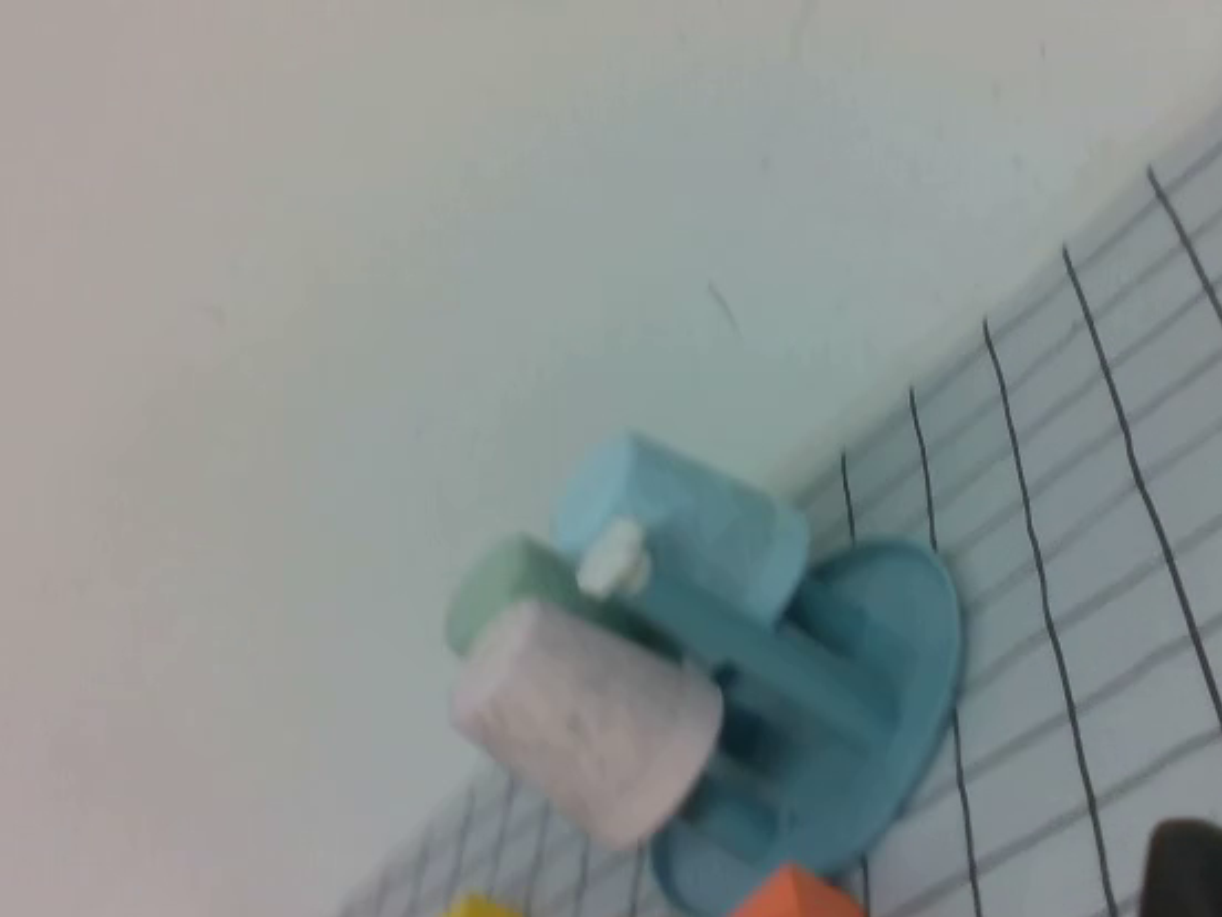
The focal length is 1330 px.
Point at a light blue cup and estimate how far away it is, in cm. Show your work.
Location: (725, 537)
Opposite edges: (571, 483), (802, 575)
Apparent size = √((802 − 571)² + (575 − 483)²) = 249 px
True size ≈ 9.3 cm
Depth = focal length × true size ÷ apparent size = 1330 × 9.3 ÷ 249 = 49.7 cm
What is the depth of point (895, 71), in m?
0.511
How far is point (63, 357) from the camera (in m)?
0.602
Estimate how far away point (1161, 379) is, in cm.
44.8
